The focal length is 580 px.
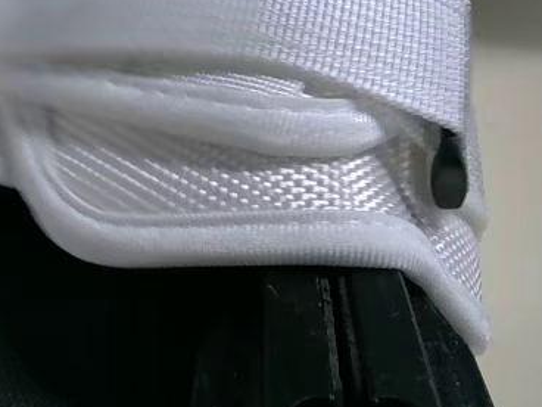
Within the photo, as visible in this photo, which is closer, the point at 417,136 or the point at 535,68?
the point at 417,136

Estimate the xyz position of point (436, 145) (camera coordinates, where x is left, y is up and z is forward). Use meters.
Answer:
(-0.023, 0.008, 0.080)

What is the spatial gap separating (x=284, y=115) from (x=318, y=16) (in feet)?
0.051

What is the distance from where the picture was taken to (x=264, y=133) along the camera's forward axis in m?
0.069

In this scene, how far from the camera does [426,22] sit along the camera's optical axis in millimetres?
82

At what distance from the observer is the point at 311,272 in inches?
2.65

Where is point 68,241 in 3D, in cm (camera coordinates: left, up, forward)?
(2.7, -0.5, 7.6)

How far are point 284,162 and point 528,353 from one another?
0.064m

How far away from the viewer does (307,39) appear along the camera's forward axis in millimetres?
73

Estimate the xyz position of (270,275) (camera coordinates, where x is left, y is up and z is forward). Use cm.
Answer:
(0.0, -0.8, 6.7)

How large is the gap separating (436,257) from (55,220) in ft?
0.165

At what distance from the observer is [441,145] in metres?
0.079

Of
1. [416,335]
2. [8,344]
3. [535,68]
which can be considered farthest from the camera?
[535,68]

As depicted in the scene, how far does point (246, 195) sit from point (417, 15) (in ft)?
0.122

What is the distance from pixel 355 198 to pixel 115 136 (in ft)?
0.104

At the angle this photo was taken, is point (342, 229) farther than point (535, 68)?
No

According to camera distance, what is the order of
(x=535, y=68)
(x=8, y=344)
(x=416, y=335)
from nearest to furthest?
(x=416, y=335)
(x=8, y=344)
(x=535, y=68)

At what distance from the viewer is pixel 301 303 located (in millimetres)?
64

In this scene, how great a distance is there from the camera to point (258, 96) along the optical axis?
70 mm

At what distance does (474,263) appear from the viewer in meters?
0.086

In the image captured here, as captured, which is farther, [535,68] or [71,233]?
[535,68]

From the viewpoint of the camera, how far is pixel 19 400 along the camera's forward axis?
82 mm
